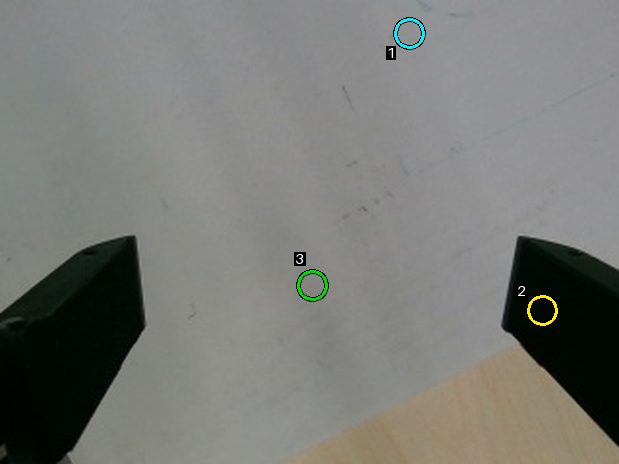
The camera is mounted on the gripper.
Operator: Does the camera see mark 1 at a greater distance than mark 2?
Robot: Yes.
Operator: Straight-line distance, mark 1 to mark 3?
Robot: The distance of mark 1 from mark 3 is about 163 mm.
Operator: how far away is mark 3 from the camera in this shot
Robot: The distance between the lens and mark 3 is 251 mm.
